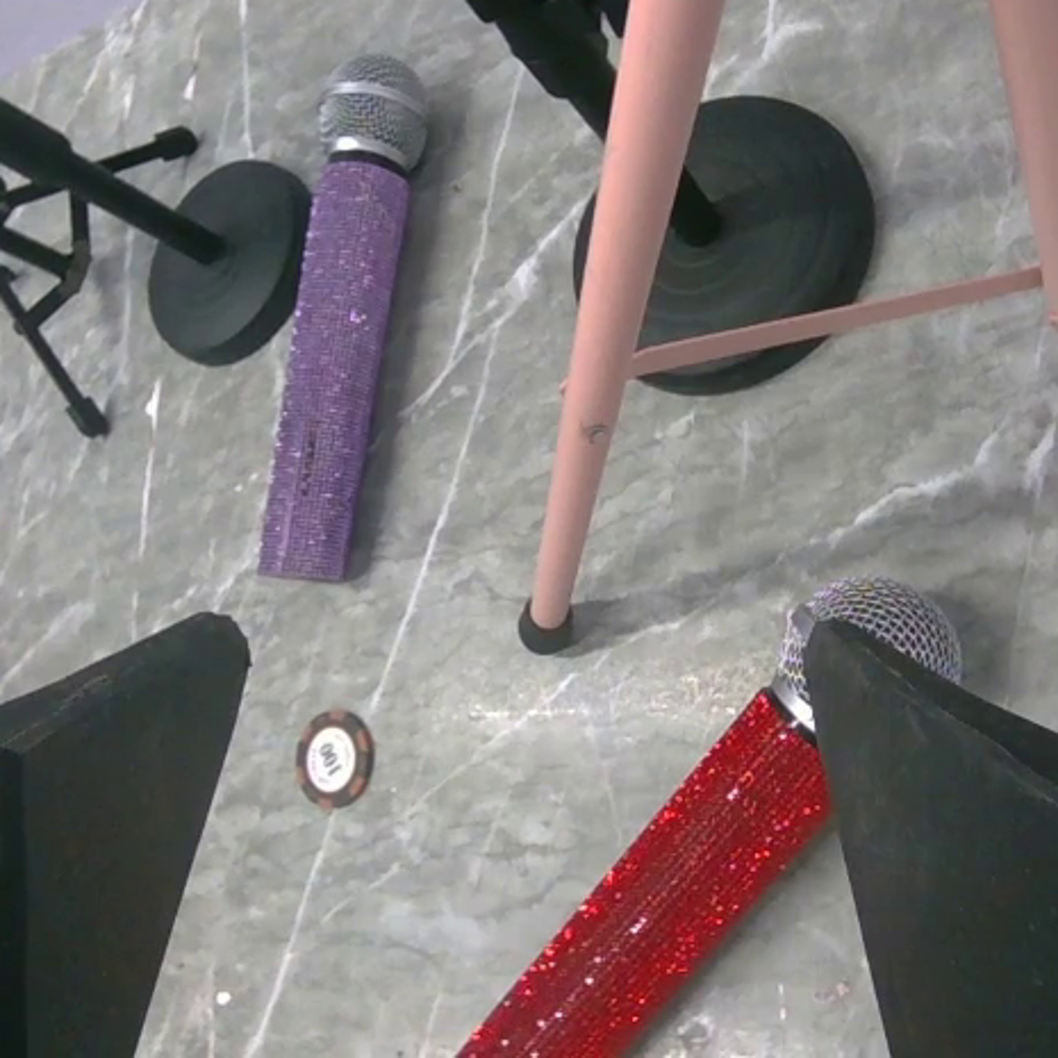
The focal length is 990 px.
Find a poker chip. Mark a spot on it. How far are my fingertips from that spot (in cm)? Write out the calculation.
Where the fingertips would meet: at (518, 631), depth ~ 14.9 cm
Poker chip: at (335, 749), depth ~ 41.3 cm
Forward = object depth - fingertip depth = 41.3 - 14.9 = 26.4 cm
Right of the fingertips ~ -8.7 cm
Down from the fingertips ~ 8.3 cm
Total distance = sqrt(forward**2 + right**2 + down**2) = sqrt(26.4**2 + (-8.7)**2 + 8.3**2) = 29.0 cm
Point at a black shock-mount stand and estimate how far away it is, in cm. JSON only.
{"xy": [770, 244], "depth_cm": 34.5}
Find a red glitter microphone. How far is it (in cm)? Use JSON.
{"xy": [742, 817], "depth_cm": 28.4}
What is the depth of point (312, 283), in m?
0.428
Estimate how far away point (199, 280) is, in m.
0.506
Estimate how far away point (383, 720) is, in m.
0.407
